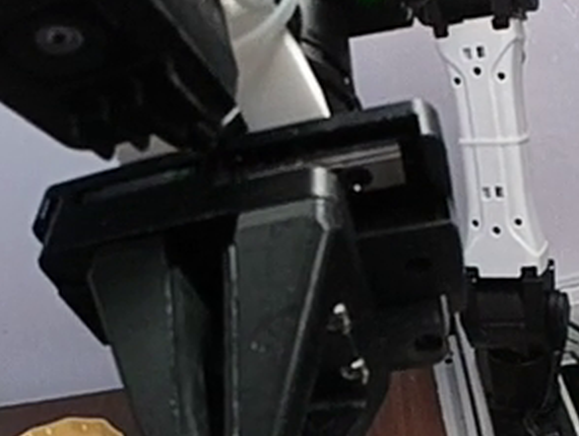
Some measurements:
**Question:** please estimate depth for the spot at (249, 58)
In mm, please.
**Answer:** 131

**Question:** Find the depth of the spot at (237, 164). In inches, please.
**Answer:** 5.8

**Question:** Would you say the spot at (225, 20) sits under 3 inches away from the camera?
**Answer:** no

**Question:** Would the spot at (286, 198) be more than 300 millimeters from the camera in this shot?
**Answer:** no

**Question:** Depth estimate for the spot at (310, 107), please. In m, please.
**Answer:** 0.150

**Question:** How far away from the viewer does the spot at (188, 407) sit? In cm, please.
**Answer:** 11.8

